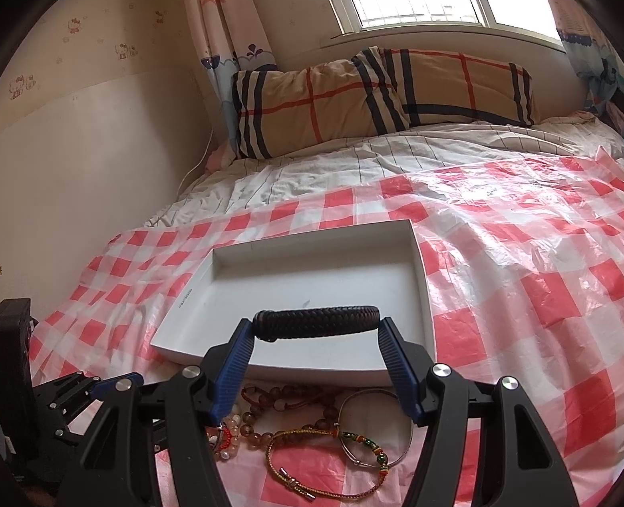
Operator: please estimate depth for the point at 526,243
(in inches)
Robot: It's 7.4 inches away.
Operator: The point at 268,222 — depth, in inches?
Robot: Its depth is about 18.9 inches.
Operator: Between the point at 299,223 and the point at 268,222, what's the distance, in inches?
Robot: About 3.3 inches apart.
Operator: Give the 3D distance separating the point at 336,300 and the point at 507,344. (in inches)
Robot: About 6.8 inches.
